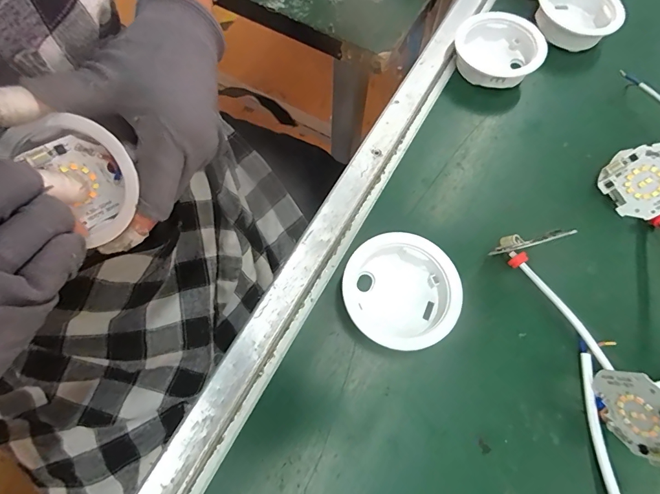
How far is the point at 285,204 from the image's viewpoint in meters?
0.438

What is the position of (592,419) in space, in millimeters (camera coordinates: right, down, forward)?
(157, 104, 231)

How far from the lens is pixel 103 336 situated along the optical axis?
305 millimetres

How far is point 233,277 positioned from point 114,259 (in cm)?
12.8

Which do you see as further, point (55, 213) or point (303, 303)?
point (303, 303)

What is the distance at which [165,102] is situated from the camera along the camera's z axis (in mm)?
205

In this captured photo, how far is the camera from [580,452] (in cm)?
22.6

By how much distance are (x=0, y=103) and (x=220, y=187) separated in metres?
0.210

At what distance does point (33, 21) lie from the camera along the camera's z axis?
0.616 ft

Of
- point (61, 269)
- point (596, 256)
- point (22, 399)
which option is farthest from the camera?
point (22, 399)

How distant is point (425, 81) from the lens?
1.062 feet

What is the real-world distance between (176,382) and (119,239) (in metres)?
0.180

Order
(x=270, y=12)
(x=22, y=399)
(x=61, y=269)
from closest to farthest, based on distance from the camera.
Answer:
(x=61, y=269) → (x=22, y=399) → (x=270, y=12)

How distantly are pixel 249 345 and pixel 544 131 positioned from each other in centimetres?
28.7

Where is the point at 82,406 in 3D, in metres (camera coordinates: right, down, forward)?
(-0.214, 0.138, 0.334)

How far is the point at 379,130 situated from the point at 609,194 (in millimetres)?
179

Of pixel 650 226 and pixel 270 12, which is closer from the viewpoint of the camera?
pixel 650 226

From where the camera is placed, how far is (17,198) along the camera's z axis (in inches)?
6.24

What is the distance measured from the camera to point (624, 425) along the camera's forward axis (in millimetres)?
220

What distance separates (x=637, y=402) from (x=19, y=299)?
0.989 feet

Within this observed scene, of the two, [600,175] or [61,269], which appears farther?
[600,175]

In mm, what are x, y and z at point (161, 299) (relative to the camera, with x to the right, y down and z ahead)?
(-150, 47, 342)

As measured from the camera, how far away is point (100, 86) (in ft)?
0.676
